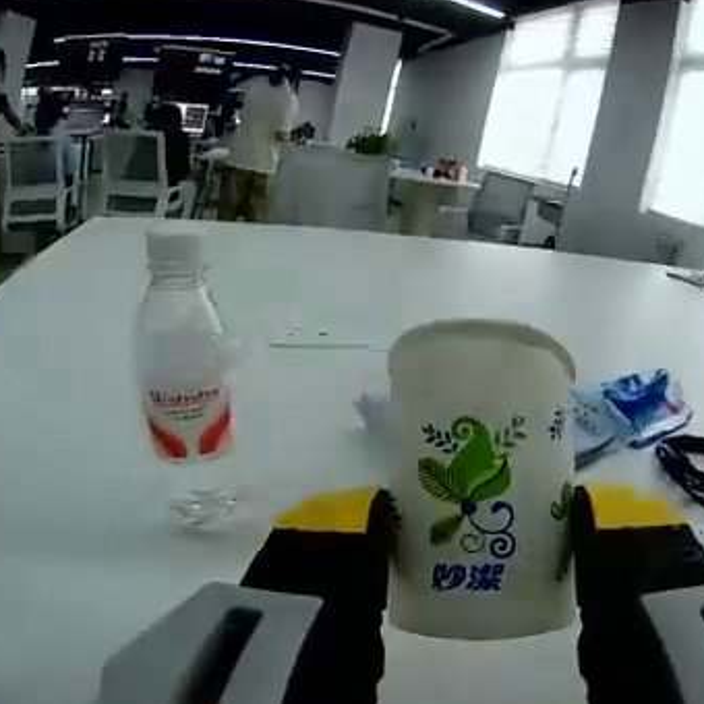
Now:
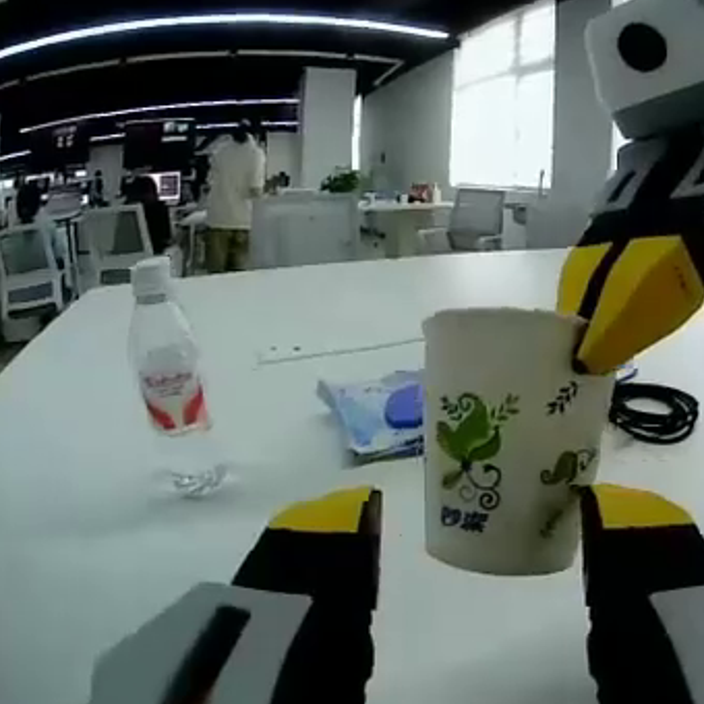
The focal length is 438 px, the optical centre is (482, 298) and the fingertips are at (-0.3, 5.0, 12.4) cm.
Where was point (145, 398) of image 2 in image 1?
[149, 415]
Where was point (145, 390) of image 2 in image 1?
[151, 405]
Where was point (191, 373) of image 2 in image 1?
[217, 390]
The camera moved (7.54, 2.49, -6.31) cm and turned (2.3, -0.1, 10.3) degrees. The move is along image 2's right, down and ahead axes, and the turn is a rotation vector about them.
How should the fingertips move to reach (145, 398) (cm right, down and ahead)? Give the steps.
In image 1: (149, 415)
Lens distortion: too large to triangulate
Depth ≈ 22.5 cm
Right of the camera ≈ -22.7 cm
Down from the camera ≈ 6.8 cm
From the fingertips = (right, down, depth) - fingertips = (-22.7, 6.8, 22.5) - (-0.3, 5.0, 12.4) = (-22.4, 1.8, 10.1) cm
Would the fingertips close on that exact spot? no
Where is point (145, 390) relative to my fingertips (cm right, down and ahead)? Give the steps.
In image 1: (151, 405)
Lens distortion: too large to triangulate
Depth ≈ 22.4 cm
Right of the camera ≈ -22.5 cm
Down from the camera ≈ 6.2 cm
From the fingertips = (right, down, depth) - fingertips = (-22.5, 6.2, 22.4) - (-0.3, 5.0, 12.4) = (-22.2, 1.2, 10.0) cm
Would the fingertips close on that exact spot? no
